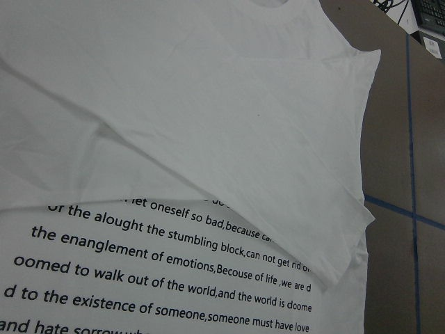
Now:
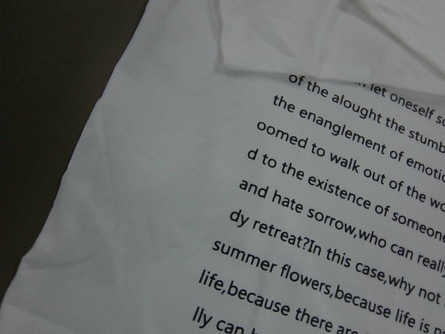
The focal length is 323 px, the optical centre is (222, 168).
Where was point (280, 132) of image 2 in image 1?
[41, 262]
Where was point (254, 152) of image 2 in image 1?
[12, 289]
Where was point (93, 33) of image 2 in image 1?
out of view
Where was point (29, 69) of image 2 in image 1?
out of view
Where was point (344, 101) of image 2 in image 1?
[107, 218]
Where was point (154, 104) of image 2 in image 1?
out of view
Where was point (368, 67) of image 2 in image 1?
[128, 184]
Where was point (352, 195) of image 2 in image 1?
[117, 303]
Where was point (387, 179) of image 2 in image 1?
[150, 280]
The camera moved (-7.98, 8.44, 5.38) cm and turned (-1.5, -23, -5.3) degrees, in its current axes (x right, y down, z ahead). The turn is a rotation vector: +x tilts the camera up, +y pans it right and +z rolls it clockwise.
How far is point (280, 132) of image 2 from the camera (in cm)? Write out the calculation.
Same point in image 1: (41, 262)
Lens distortion: small
Without the rotation = (41, 262) rotated by (1.5, 23, 5.3) degrees = (181, 232)
Shift in y = 232 − 132 = 100 px
Pixels from centre = 232 − 168 = 64 px
Depth = (focal length × move down − pixels from centre × move ahead) / shift = (323 × 8.44 − 64 × 5.38) / 100 = (2726.12 − 344.32) / 100 = 2381.8 / 100 = 23.8 cm
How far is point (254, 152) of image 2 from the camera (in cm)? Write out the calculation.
Same point in image 1: (12, 289)
Lens distortion: small
Without the rotation = (12, 289) rotated by (1.5, 23, 5.3) degrees = (158, 251)
Shift in y = 251 − 152 = 99 px
Pixels from centre = 251 − 168 = 83 px
Depth = (focal length × move down − pixels from centre × move ahead) / shift = (323 × 8.44 − 83 × 5.38) / 99 = (2726.12 − 446.54) / 99 = 2279.58 / 99 = 23.0 cm
